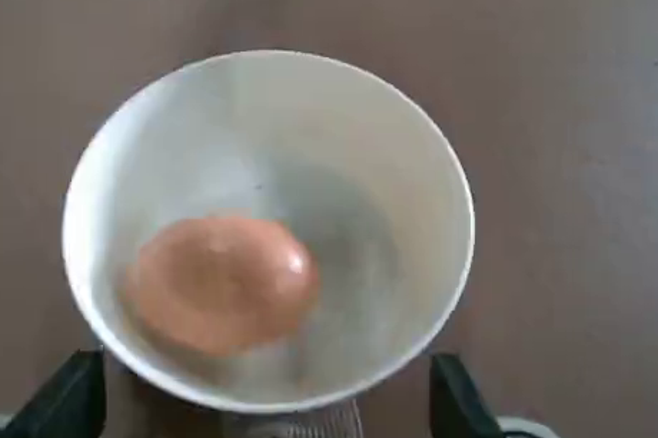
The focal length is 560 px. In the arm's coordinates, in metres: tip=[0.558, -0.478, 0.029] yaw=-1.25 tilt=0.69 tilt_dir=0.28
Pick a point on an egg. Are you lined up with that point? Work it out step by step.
Egg: pixel (221, 279)
Where the gripper would land, going straight down: (273, 378)
Offset right in the picture: about -0.016 m
Offset up in the picture: about 0.022 m
Picture right, in the arm's axes = (cos(yaw), sin(yaw)) = (cos(-1.25), sin(-1.25)) = (0.315, -0.949)
Picture up, in the arm's axes = (-sin(yaw), cos(yaw)) = (0.949, 0.315)
Move = offset right * picture right + offset up * picture up = -0.016 * (0.315, -0.949) + 0.022 * (0.949, 0.315) = (0.016, 0.022) m
New position = tip + move = (0.558, -0.478) + (0.016, 0.022) = (0.574, -0.456) m
Distance to move = sqrt(0.016^2 + 0.022^2) = 0.027 m
Lined up (within 0.02 m)? 0.027 >= 0.02, so no
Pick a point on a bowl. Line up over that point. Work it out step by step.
Bowl: pixel (269, 115)
Where the gripper would land, going straight down: (273, 378)
Offset right in the picture: about -0.003 m
Offset up in the picture: about 0.078 m
Picture right, in the arm's axes = (cos(yaw), sin(yaw)) = (cos(-1.25), sin(-1.25)) = (0.315, -0.949)
Picture up, in the arm's axes = (-sin(yaw), cos(yaw)) = (0.949, 0.315)
Move = offset right * picture right + offset up * picture up = -0.003 * (0.315, -0.949) + 0.078 * (0.949, 0.315) = (0.073, 0.027) m
New position = tip + move = (0.558, -0.478) + (0.073, 0.027) = (0.631, -0.451) m
Distance to move = sqrt(0.073^2 + 0.027^2) = 0.078 m
Lined up before moving (within 0.02 m)? 0.078 >= 0.02, so no
